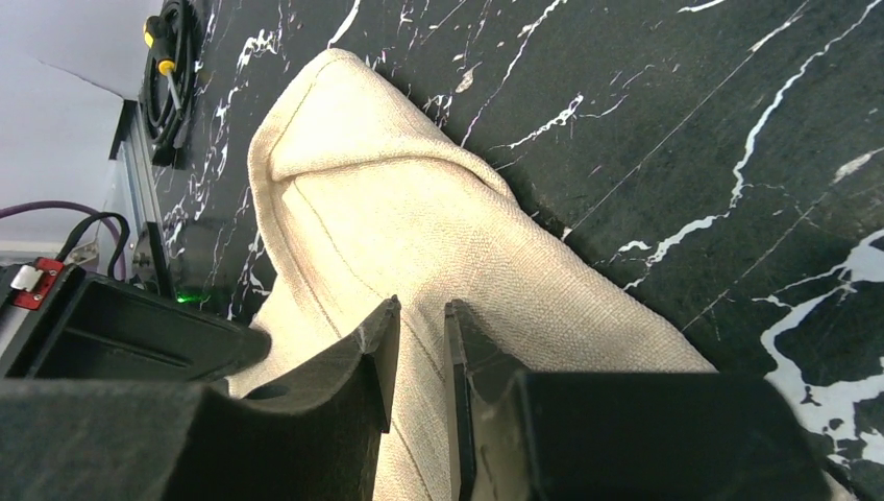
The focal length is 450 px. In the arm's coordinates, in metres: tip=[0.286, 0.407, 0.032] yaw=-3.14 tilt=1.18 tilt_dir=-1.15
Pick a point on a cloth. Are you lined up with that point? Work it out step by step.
Cloth: pixel (391, 216)
Going straight down, the gripper lands at: (432, 308)
Gap right in the picture ≈ -0.018 m
Gap up in the picture ≈ 0.034 m
Picture right, in the arm's axes = (cos(yaw), sin(yaw)) = (cos(-3.14), sin(-3.14)) = (-1.000, -0.002)
Picture up, in the arm's axes = (-sin(yaw), cos(yaw)) = (0.002, -1.000)
Move = gap right · picture right + gap up · picture up = -0.018 · (-1.000, -0.002) + 0.034 · (0.002, -1.000) = (0.018, -0.034) m
New position = tip + move = (0.286, 0.407) + (0.018, -0.034) = (0.304, 0.373) m
Length of the move = √(0.018² + (-0.034)²) = 0.038 m
Lined up (within 0.02 m)? 0.038 ≥ 0.02, so no
